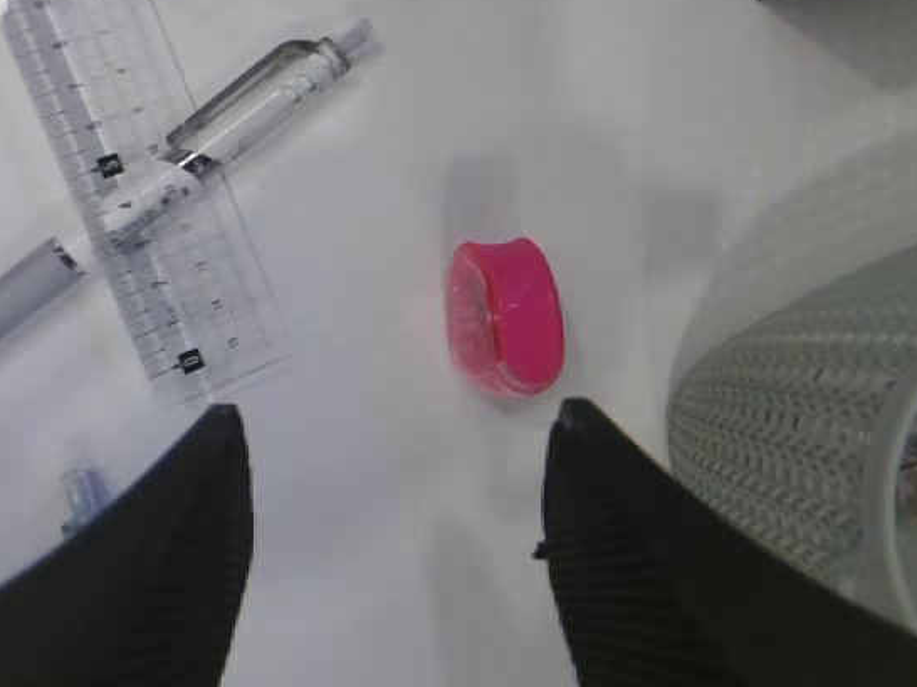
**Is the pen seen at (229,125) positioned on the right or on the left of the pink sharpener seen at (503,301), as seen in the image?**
left

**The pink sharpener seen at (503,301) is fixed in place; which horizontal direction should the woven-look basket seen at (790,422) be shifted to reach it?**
left

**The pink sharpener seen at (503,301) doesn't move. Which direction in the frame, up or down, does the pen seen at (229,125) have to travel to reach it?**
down

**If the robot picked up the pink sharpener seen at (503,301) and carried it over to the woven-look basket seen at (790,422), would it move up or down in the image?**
down

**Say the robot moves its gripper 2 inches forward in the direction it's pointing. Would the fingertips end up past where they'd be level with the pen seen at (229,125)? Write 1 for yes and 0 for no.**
0

